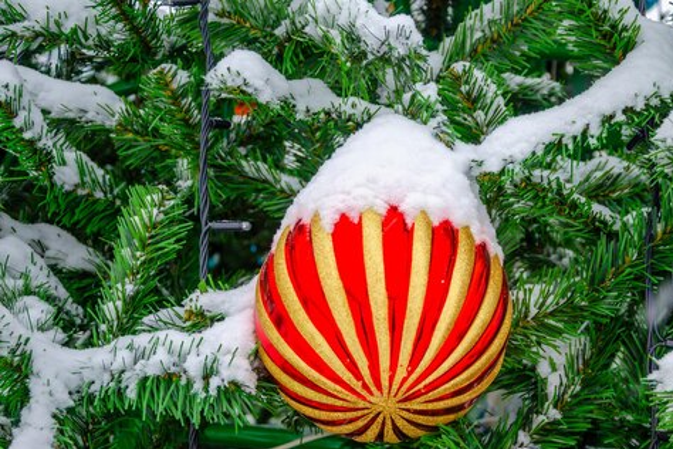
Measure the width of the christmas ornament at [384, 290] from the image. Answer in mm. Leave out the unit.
135
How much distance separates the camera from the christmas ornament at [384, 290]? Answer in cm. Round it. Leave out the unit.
65
